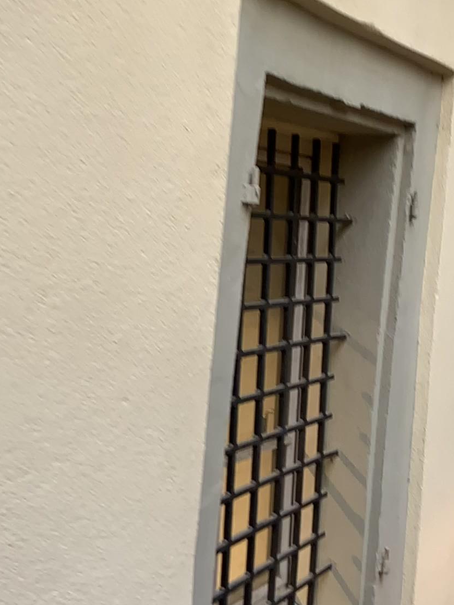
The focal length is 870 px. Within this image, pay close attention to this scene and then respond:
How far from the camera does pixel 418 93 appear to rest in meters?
2.32

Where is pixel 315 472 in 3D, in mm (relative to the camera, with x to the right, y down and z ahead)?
(245, 468, 2458)

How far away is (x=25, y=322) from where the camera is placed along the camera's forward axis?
43.5 inches

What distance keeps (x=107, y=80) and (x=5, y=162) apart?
0.72ft

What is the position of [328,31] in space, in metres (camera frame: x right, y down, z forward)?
(0.22, -0.58, 1.83)

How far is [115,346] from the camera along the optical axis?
1278 mm

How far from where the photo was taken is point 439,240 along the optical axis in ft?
8.29

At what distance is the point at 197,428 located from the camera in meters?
1.51

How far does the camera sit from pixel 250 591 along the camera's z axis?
2158 millimetres

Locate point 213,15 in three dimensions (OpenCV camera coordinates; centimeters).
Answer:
(-2, -47, 138)

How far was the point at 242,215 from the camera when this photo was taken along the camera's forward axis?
67.2 inches

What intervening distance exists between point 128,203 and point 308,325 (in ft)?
3.77

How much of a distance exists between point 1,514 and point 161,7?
29.0 inches

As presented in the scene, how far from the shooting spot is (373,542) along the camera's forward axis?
2.44 m

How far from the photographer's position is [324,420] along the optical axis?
244 cm
